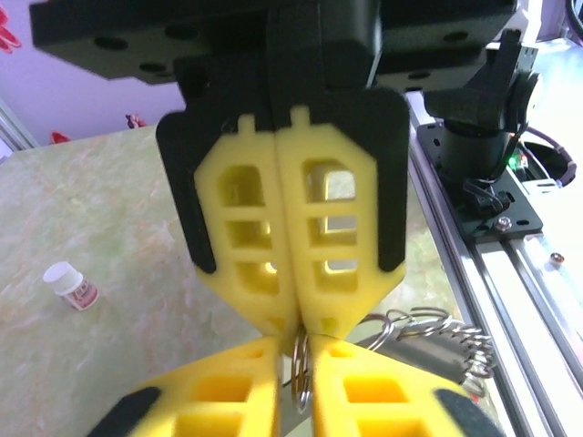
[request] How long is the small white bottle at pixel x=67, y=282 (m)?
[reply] 0.057 m
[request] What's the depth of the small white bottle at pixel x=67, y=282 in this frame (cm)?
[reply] 34.8 cm
